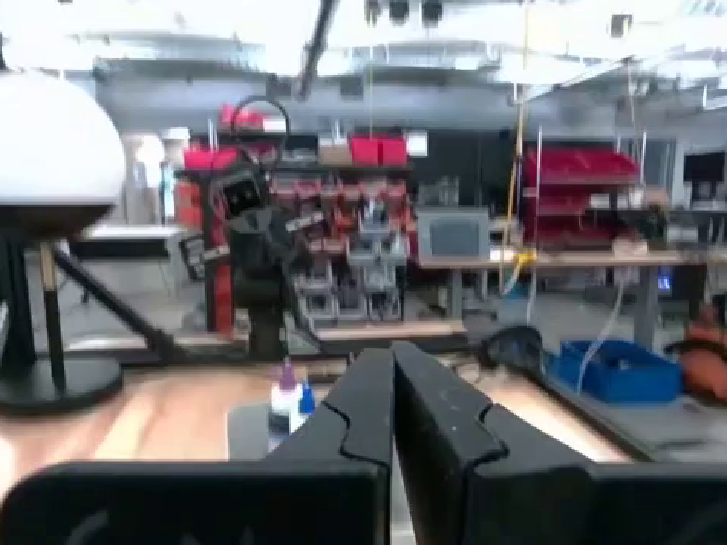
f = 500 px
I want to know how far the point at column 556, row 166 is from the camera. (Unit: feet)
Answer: About 12.4 ft
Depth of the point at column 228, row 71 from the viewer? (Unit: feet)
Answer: About 14.5 ft
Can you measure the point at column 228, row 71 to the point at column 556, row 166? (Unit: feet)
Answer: About 9.5 ft
